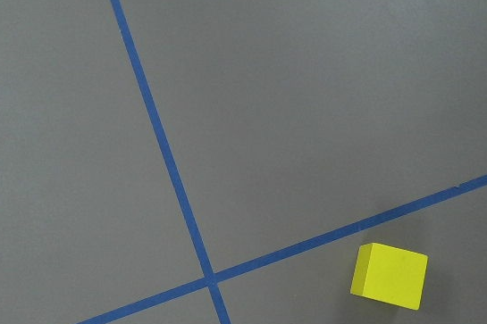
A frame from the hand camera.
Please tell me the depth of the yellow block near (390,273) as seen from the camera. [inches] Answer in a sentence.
Measured from the camera, the yellow block near (390,273) is 14.4 inches away.
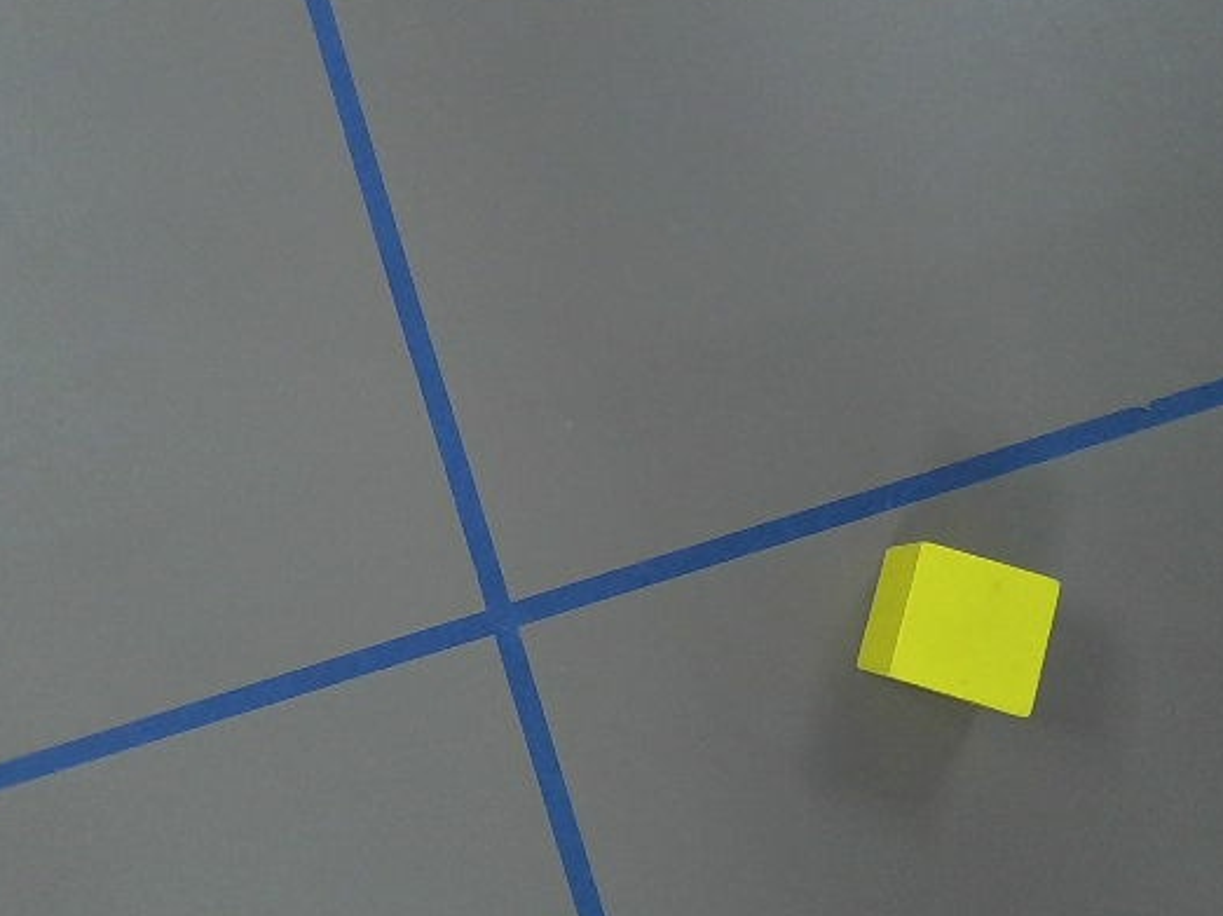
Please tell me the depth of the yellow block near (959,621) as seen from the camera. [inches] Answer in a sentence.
Measured from the camera, the yellow block near (959,621) is 14.6 inches away.
